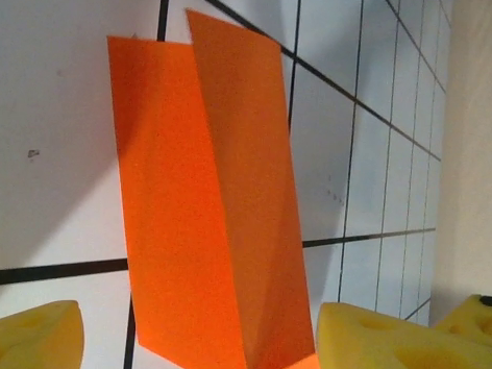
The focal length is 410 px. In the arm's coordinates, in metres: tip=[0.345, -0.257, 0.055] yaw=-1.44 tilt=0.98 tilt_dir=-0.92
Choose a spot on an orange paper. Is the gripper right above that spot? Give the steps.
Orange paper: pixel (211, 206)
Spot straight below the gripper: (81, 286)
Error right in the picture: about 0.021 m
Error up in the picture: about 0.023 m
Picture right, in the arm's axes = (cos(yaw), sin(yaw)) = (cos(-1.44), sin(-1.44)) = (0.130, -0.991)
Picture up, in the arm's axes = (-sin(yaw), cos(yaw)) = (0.991, 0.130)
Move = error right * picture right + error up * picture up = 0.021 * (0.130, -0.991) + 0.023 * (0.991, 0.130) = (0.026, -0.018) m
Target = tip + move = (0.345, -0.257) + (0.026, -0.018) = (0.371, -0.275) m
Length of the move = sqrt(0.026^2 + (-0.018)^2) = 0.032 m
Lined up (within 0.02 m)? 0.032 >= 0.02, so no
